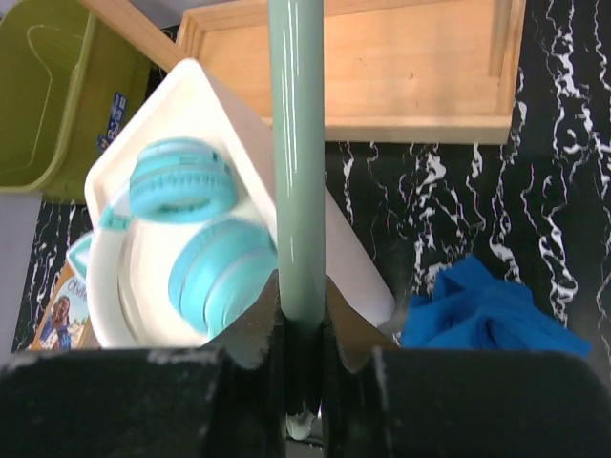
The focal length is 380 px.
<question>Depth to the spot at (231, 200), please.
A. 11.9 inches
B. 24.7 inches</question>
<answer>A</answer>
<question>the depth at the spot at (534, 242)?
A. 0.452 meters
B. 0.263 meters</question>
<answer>A</answer>
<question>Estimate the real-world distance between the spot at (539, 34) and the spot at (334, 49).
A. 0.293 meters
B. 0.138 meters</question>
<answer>A</answer>
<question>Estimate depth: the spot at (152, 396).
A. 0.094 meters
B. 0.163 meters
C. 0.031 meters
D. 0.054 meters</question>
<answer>C</answer>
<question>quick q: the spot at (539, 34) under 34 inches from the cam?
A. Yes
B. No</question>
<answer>A</answer>
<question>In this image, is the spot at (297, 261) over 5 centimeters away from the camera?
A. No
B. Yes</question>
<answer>B</answer>
